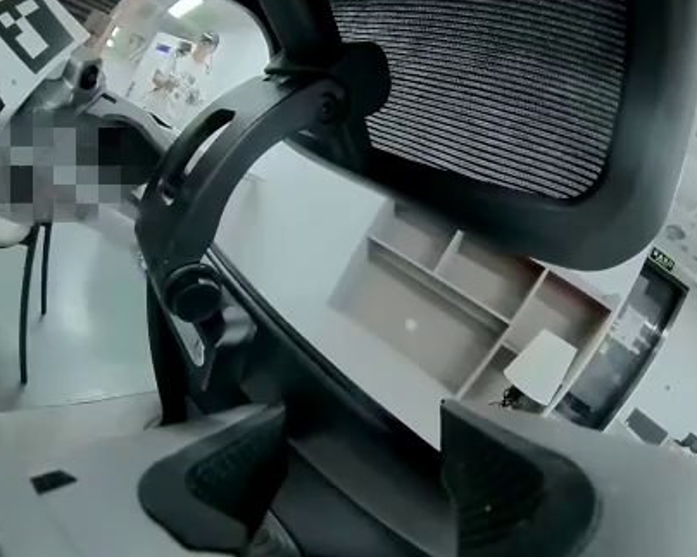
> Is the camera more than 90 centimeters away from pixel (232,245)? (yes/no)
yes
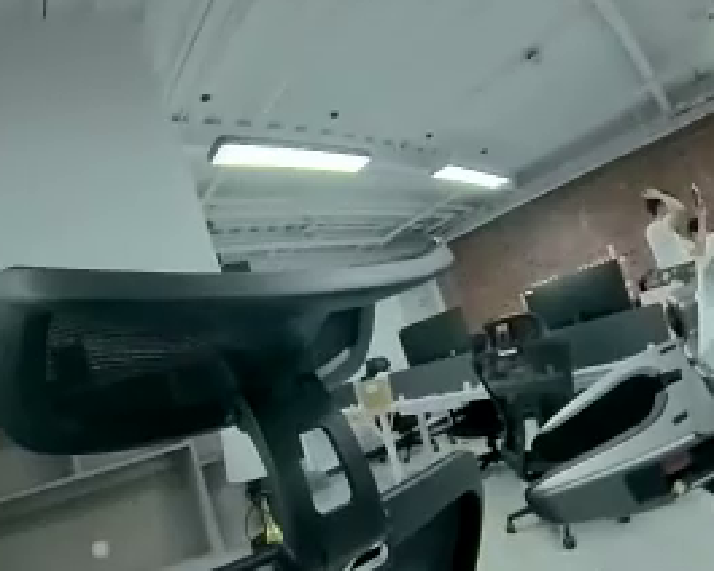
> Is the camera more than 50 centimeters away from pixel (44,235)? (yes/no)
yes
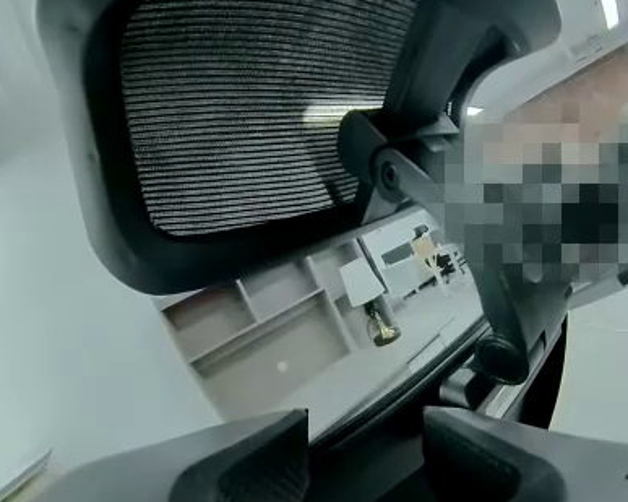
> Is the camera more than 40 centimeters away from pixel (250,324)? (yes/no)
yes
